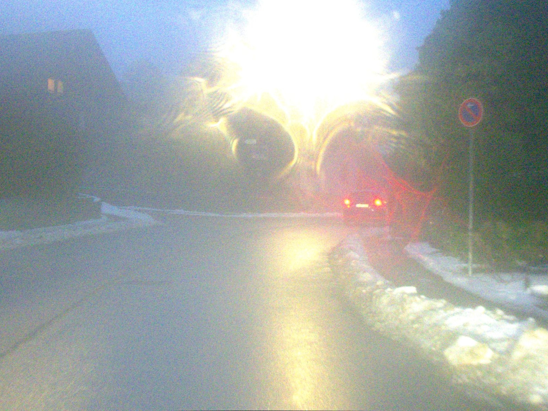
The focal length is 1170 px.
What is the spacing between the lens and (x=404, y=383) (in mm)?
9162

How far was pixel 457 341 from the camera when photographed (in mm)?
10468

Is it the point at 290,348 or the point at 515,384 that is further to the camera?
the point at 290,348

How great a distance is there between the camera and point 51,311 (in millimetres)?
13358

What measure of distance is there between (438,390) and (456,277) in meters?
8.62

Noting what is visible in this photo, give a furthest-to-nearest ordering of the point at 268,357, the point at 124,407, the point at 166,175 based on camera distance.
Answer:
1. the point at 166,175
2. the point at 268,357
3. the point at 124,407

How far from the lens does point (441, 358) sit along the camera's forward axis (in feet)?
34.2

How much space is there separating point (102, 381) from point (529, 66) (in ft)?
66.5

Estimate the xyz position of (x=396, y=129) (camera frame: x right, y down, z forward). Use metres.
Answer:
(3.00, -1.84, 28.78)

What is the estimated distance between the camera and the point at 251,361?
403 inches

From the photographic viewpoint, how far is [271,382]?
9006 millimetres

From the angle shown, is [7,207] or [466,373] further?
[7,207]

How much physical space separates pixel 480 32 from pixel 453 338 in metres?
18.9

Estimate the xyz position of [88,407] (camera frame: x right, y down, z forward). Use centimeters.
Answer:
(-127, 138, 804)

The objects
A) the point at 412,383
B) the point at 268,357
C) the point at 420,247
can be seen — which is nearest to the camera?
the point at 412,383

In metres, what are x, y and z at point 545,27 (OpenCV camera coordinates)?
(6.24, -4.07, 27.03)

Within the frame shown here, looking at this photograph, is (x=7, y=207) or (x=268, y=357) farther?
(x=7, y=207)

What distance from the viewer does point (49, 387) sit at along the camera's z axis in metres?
8.50

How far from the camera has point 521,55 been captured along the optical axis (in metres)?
27.4

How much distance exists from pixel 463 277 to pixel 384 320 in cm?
493

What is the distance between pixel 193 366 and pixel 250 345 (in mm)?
1466

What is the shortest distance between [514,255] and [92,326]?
25.5 ft

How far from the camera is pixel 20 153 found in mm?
30401
